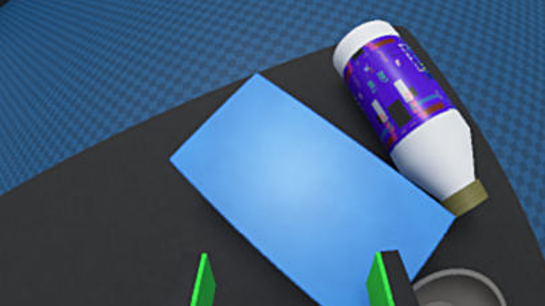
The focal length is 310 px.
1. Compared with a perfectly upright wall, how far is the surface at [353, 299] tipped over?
Approximately 90 degrees
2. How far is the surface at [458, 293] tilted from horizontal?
Approximately 38 degrees
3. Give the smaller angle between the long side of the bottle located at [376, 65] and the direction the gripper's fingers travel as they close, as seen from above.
Approximately 68 degrees
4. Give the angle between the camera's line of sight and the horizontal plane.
Approximately 66 degrees
